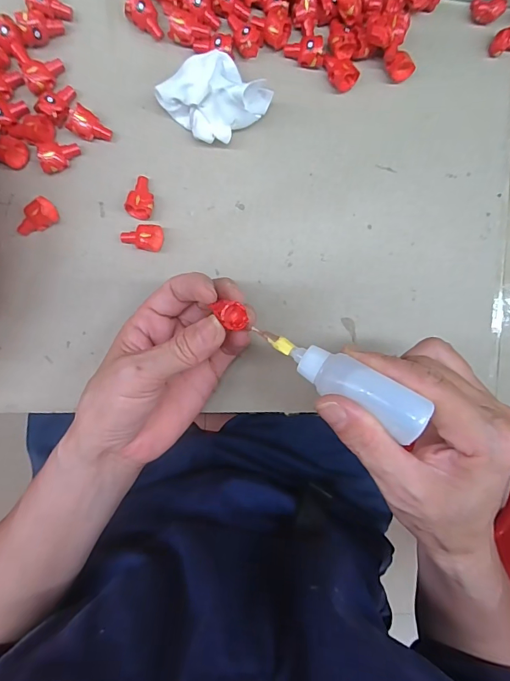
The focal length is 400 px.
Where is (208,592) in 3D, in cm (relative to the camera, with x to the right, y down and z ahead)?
(-2.8, 15.1, 24.1)

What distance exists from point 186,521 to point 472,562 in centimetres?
21.4

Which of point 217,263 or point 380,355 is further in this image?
point 217,263

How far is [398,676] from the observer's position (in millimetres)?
201

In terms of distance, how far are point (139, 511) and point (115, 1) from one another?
1.245ft

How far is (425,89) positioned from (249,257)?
0.555 ft

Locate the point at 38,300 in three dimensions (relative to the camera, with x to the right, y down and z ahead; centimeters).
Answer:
(-14.4, -2.7, 26.7)

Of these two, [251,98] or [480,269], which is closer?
[251,98]

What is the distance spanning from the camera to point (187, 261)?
0.27 m

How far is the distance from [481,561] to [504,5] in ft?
1.13

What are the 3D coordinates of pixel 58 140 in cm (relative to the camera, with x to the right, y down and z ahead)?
(-12.6, -12.8, 25.8)

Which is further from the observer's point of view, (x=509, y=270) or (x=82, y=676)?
(x=509, y=270)

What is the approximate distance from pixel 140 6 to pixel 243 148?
10.1 cm

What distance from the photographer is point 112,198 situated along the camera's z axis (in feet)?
0.88

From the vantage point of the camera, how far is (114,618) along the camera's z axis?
0.23 m

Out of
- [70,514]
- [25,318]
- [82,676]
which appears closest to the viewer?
[82,676]

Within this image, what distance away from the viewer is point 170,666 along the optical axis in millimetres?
197

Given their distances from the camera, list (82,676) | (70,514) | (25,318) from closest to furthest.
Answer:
(82,676) < (70,514) < (25,318)

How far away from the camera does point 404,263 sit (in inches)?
11.18

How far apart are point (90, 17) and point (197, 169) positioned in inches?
4.53

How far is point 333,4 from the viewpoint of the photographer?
10.08 inches

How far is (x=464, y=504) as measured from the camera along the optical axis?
0.18 metres

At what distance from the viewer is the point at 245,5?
25.7 cm
